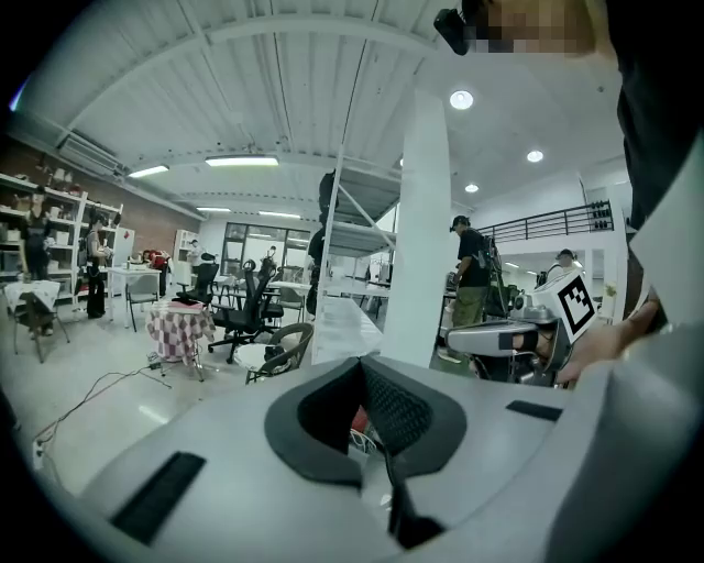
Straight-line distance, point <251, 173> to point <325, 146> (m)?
1.512 m

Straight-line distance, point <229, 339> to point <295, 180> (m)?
2.847 m

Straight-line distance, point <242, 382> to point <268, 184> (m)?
3.390 m

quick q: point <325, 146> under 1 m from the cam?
no

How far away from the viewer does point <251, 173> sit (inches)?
95.2 in

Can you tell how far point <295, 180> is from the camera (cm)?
278.6 cm

